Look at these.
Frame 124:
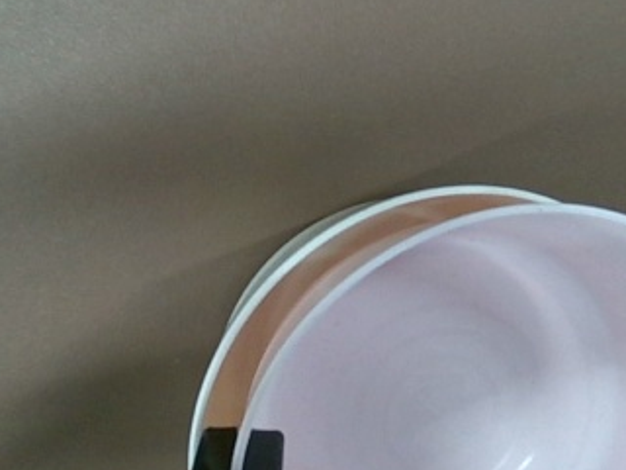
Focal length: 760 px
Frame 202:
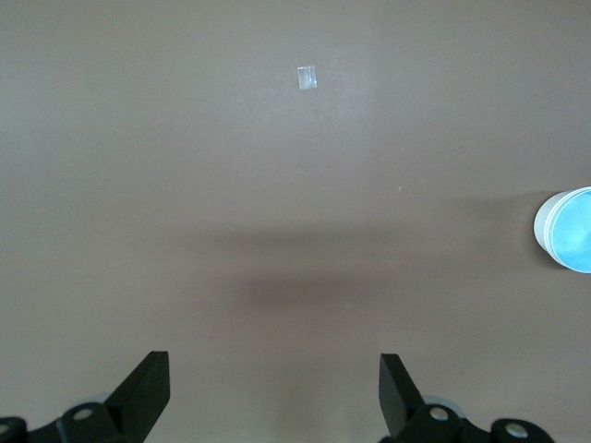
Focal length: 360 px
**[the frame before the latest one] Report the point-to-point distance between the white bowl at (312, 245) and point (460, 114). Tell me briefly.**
~57 mm

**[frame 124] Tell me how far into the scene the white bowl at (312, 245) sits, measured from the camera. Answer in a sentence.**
Its depth is about 175 mm.

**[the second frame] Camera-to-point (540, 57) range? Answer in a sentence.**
The camera is 481 mm from point (540, 57).

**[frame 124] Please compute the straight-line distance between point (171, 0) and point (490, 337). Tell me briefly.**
Somewhere around 110 mm.

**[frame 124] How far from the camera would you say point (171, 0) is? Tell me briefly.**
174 mm.

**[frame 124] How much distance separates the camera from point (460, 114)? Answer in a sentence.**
The camera is 199 mm from point (460, 114).

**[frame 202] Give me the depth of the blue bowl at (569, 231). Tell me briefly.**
Roughly 490 mm from the viewpoint.

